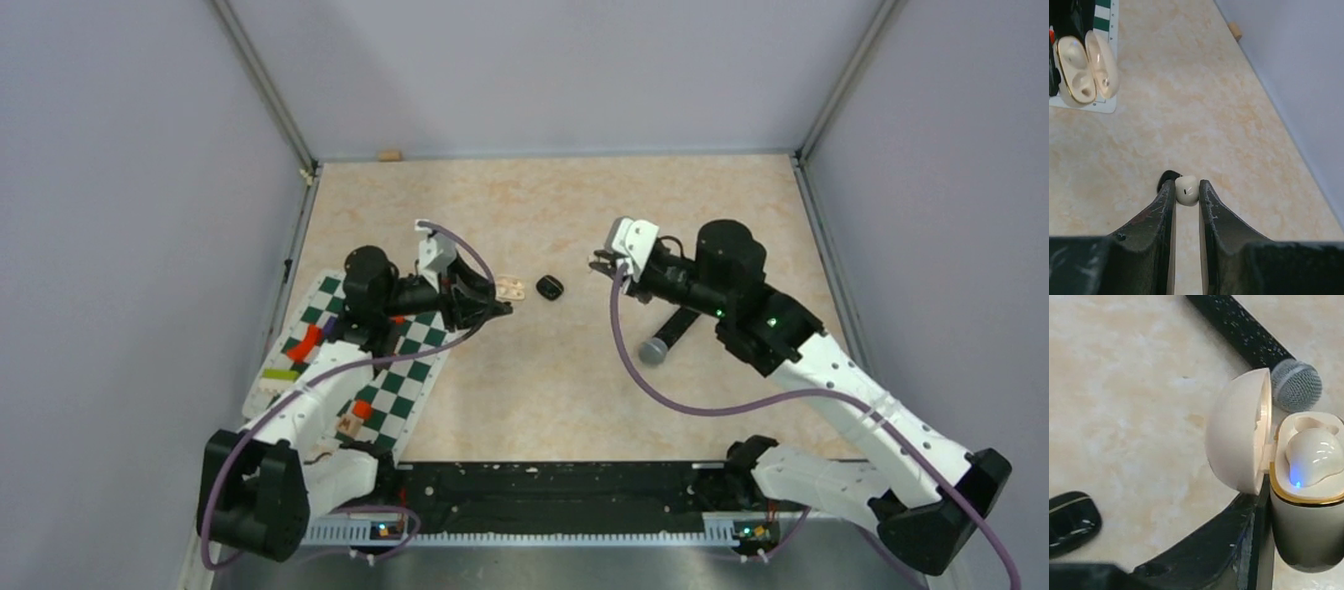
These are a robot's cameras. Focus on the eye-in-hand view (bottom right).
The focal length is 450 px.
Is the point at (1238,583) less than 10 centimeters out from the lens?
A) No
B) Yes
B) Yes
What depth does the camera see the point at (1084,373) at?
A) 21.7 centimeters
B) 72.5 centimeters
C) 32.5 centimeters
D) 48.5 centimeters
D) 48.5 centimeters
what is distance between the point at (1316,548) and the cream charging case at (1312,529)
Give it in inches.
0.3 inches
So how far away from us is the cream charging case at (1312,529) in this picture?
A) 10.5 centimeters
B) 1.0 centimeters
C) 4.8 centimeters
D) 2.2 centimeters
A) 10.5 centimeters
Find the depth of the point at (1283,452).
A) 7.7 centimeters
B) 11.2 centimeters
B) 11.2 centimeters
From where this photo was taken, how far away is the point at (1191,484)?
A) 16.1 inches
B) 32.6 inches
A) 16.1 inches
